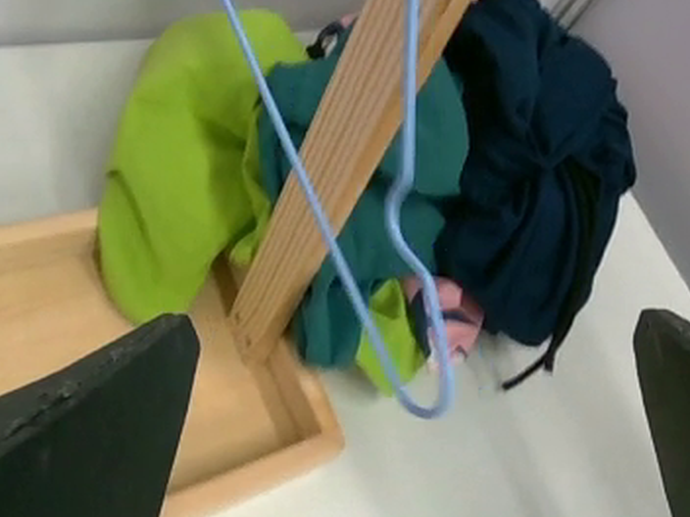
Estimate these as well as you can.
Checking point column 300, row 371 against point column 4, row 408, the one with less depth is point column 4, row 408.
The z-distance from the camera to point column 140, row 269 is 59cm.
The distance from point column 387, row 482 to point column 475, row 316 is 15cm.
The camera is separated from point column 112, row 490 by 11cm.
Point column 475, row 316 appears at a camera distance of 63cm.
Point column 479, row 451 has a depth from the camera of 65cm.
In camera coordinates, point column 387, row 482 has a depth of 61cm.
